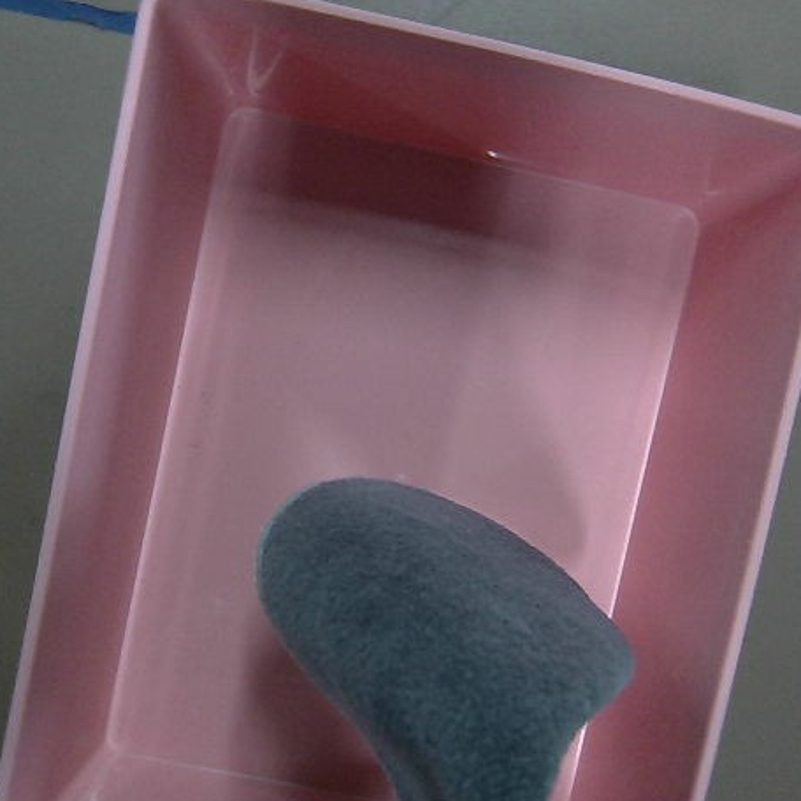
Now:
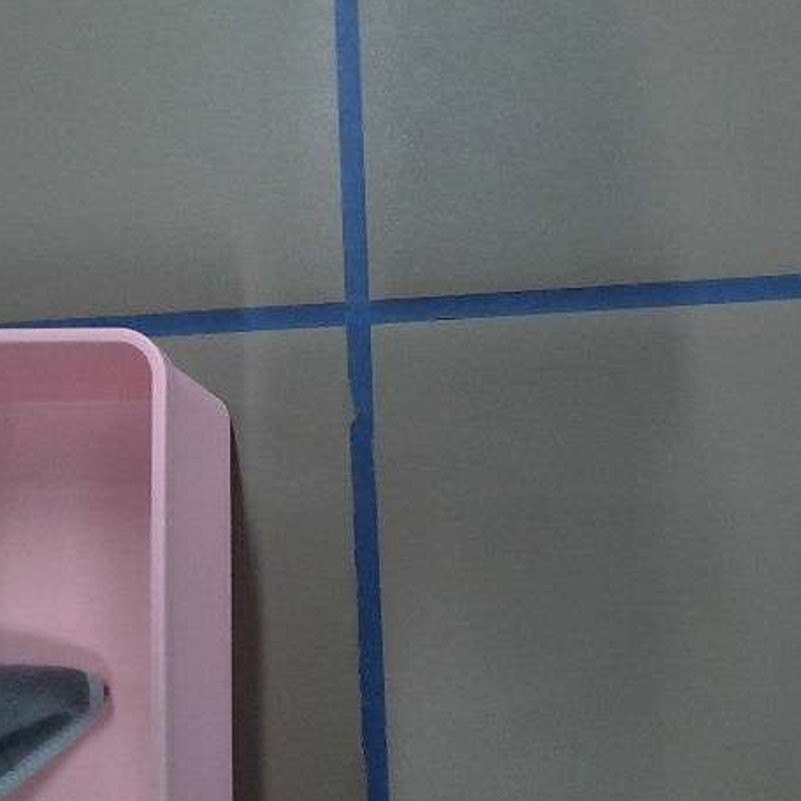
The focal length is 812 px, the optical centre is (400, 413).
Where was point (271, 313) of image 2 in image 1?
hidden
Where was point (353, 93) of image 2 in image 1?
out of view
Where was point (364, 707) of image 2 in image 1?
hidden
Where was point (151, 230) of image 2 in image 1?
[668, 35]
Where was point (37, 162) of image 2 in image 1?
out of view
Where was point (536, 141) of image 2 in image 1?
out of view
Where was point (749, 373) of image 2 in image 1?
out of view
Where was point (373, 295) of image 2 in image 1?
out of view
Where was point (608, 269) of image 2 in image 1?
out of view
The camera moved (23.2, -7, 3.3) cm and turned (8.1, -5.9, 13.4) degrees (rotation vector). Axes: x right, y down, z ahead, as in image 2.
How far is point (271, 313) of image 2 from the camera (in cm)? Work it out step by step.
Same point in image 1: hidden, so can't triangulate
Depth by eye ≈ 34.5 cm
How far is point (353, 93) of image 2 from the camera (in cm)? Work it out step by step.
Same point in image 1: out of view, so can't triangulate
Depth by eye ≈ 35.0 cm
